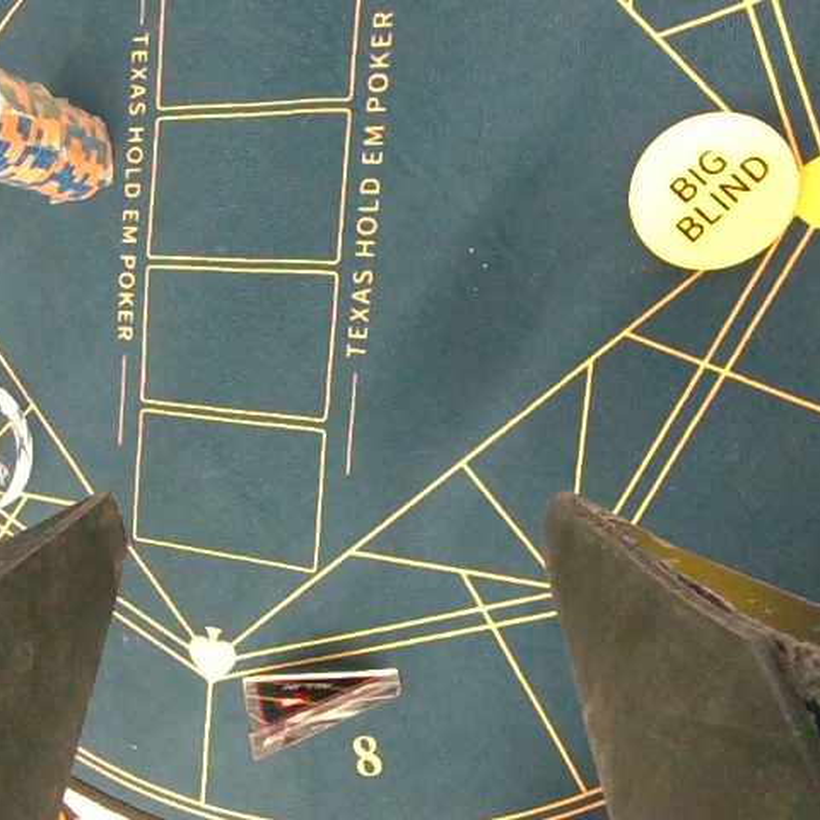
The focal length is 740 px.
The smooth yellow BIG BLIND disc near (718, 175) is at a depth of 24.1 cm.
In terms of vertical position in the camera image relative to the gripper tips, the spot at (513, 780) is further down.
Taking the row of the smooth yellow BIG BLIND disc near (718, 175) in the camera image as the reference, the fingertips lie below it.
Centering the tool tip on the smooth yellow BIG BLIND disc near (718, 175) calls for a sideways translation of 12.6 cm right.
